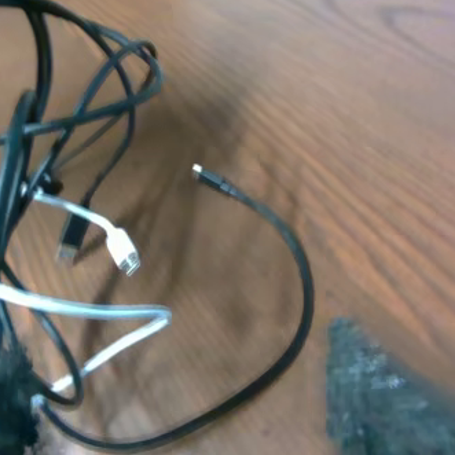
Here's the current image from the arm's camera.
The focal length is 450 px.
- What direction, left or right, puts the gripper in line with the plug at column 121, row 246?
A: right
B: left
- B
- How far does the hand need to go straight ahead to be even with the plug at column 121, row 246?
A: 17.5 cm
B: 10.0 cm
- A
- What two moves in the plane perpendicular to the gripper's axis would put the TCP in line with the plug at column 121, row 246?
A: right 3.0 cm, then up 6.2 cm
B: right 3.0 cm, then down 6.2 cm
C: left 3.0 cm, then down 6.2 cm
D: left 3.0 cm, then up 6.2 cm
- C
